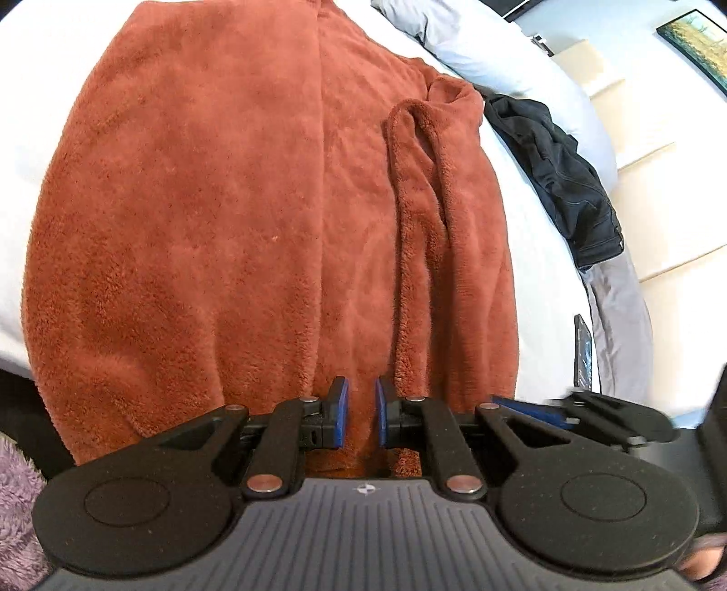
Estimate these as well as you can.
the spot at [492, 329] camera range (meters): 0.25
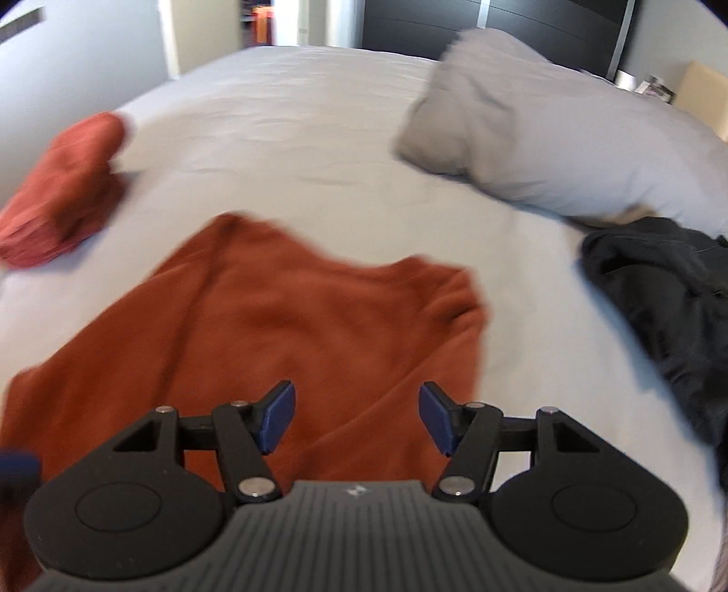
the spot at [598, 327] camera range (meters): 0.34
